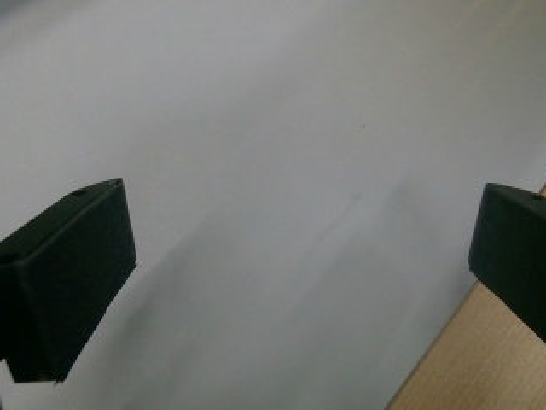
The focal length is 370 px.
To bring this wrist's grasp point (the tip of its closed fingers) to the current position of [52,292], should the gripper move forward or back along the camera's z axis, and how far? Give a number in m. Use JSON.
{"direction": "back", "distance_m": 0.048}

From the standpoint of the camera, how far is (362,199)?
12.9 cm

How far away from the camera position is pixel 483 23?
165 millimetres

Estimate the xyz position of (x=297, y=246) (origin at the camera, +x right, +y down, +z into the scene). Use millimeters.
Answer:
(8, 14, 121)

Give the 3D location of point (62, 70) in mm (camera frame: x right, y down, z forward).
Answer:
(-85, -54, 148)

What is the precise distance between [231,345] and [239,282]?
0.019 meters

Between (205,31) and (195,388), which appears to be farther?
(205,31)

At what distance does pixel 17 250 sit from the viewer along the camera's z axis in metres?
0.064

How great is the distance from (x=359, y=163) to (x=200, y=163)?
5.7 centimetres

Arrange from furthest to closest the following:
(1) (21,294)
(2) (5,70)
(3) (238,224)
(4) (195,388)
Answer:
(2) (5,70) → (3) (238,224) → (4) (195,388) → (1) (21,294)

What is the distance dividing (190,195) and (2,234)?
0.201 feet

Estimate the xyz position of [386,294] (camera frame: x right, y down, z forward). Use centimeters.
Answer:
(3.5, 2.8, 11.5)

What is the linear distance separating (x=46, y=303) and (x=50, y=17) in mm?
149

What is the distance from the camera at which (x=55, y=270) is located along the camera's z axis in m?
0.066

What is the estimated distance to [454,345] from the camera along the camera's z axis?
0.110m

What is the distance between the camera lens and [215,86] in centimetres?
14.7

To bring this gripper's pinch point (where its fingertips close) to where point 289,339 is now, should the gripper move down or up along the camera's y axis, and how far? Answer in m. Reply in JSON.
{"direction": "down", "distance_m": 0.033}

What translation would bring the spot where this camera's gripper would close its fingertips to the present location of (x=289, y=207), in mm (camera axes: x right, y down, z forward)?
(-6, -6, 14)

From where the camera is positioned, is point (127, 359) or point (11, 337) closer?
point (11, 337)

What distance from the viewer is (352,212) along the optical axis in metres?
0.126

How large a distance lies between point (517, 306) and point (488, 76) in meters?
0.114

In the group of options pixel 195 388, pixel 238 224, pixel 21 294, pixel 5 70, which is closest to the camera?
pixel 21 294

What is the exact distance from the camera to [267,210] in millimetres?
126

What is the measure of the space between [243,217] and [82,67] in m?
0.093

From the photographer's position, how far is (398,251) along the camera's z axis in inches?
4.77

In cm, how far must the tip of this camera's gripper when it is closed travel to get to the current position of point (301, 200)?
1.7

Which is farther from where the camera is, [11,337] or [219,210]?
[219,210]
